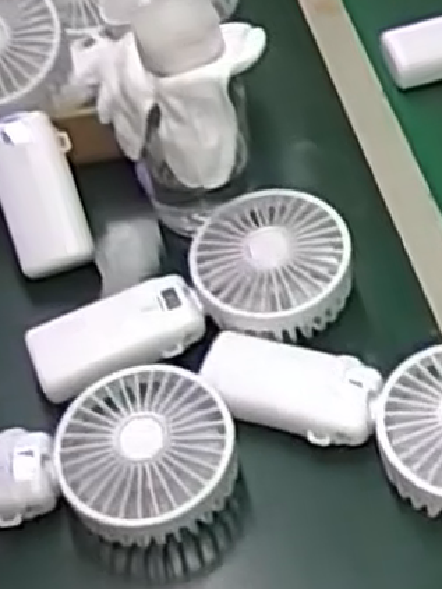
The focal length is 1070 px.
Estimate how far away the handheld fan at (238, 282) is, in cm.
59.7
